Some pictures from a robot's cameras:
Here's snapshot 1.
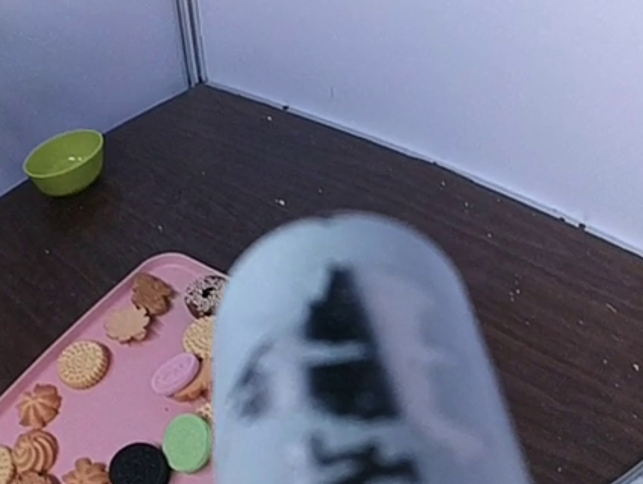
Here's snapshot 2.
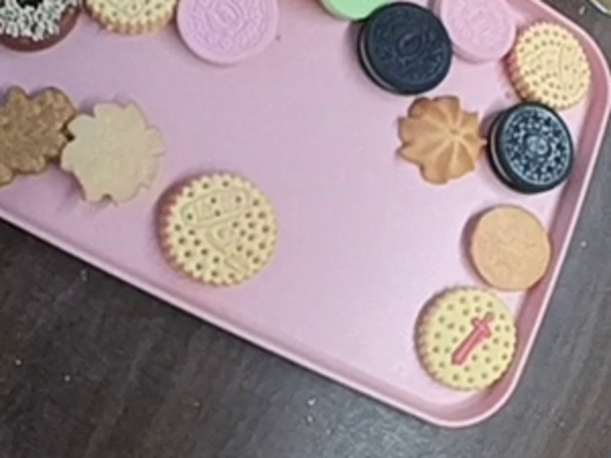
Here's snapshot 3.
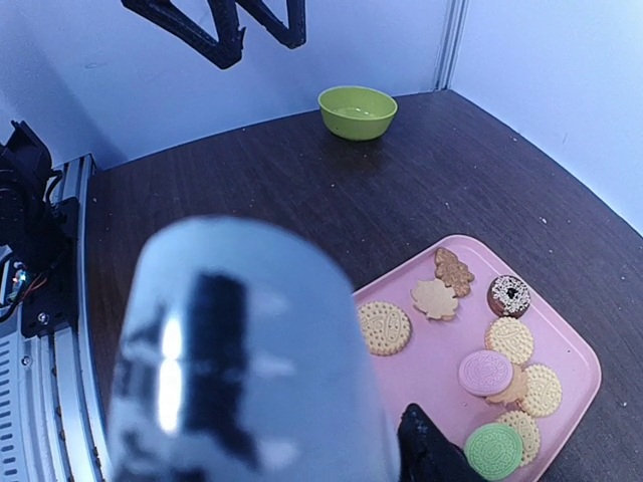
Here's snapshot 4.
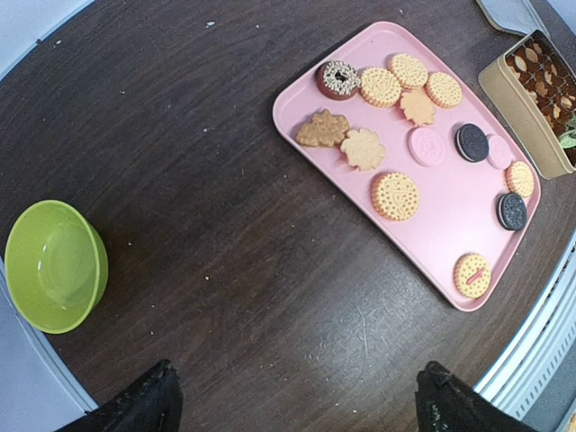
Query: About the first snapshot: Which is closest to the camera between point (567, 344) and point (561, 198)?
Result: Point (567, 344)
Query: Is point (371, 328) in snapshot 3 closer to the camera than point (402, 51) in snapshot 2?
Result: Yes
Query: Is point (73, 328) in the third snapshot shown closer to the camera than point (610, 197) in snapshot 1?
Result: Yes
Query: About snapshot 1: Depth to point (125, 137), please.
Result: About 73.6cm
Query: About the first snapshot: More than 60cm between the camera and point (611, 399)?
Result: No
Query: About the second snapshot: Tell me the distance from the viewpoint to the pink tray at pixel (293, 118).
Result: About 30.8cm
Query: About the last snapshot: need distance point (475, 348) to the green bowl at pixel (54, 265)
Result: About 45.8cm
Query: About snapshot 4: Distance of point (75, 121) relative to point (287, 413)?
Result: About 37.9cm
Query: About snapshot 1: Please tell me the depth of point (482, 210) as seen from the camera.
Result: About 57.1cm
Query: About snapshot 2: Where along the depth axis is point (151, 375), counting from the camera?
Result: About 28.4cm
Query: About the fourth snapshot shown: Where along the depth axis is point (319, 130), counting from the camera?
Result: About 27.6cm
